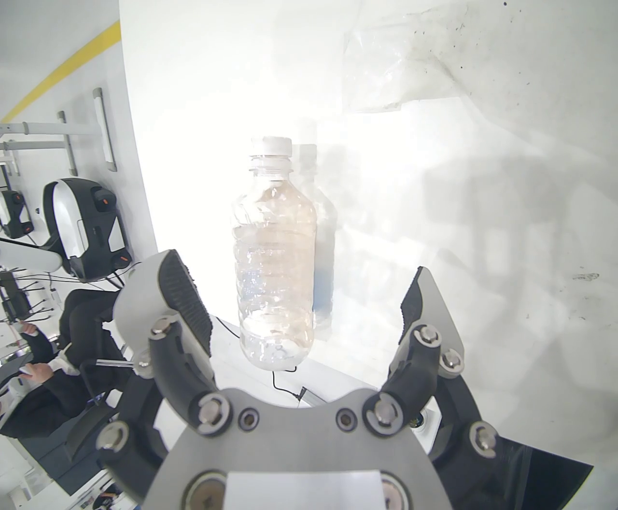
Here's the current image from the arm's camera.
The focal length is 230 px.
Find which of pixel (x=374, y=221) and the white cap near (x=275, y=147) lies farther from the camera.
1: pixel (x=374, y=221) 2: the white cap near (x=275, y=147)
1
Based on this photo, what's the distance between the white cap near (x=275, y=147) and pixel (x=63, y=120)?
1: 13004 mm 2: 7470 mm 3: 2465 mm 4: 4291 mm
3
How far does the camera sit from pixel (x=442, y=64)?
1: 68 mm 2: 217 mm 3: 122 mm
3
